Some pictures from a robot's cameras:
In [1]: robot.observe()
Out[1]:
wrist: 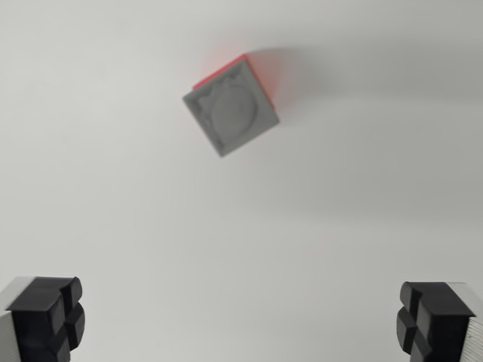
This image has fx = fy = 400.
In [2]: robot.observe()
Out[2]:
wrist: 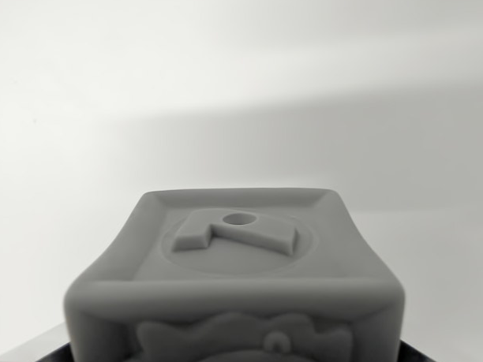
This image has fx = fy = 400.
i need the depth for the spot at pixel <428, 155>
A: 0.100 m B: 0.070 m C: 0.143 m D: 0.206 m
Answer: D: 0.206 m
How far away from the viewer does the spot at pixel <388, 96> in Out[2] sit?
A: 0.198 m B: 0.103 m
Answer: A: 0.198 m
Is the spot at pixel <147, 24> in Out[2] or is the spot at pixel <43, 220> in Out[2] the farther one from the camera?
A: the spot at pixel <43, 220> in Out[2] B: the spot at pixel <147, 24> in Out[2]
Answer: A: the spot at pixel <43, 220> in Out[2]
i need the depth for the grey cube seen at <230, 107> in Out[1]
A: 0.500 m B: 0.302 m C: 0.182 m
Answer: B: 0.302 m
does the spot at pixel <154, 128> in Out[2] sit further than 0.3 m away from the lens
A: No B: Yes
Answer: A: No
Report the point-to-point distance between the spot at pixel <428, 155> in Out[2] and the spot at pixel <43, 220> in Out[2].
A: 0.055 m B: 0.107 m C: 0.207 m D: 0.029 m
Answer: C: 0.207 m
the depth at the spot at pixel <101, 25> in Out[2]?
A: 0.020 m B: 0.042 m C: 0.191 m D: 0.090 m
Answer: C: 0.191 m
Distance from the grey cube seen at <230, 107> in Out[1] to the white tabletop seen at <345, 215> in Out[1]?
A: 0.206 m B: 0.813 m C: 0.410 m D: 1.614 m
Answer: A: 0.206 m
